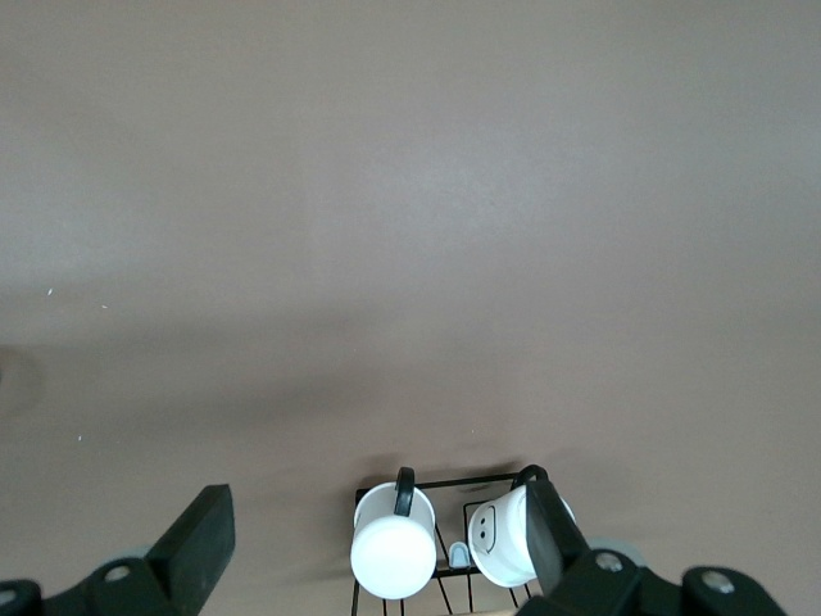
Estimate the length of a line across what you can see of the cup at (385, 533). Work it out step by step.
Actual size ≈ 8.2 cm
Edge pixels: (354, 533), (434, 533)
Size in the image = 434 − 354 = 80 px
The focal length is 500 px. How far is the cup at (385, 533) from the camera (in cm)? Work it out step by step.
Distance from the camera = focal length × actual size / size in the image = 500 × 8.2 / 80 = 51.2 cm
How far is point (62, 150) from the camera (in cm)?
56.8
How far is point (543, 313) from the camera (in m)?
0.62
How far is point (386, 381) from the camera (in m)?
0.62
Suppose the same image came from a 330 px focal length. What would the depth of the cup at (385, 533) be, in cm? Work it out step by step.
Distance from the camera = focal length × actual size / size in the image = 330 × 8.2 / 80 = 33.8 cm
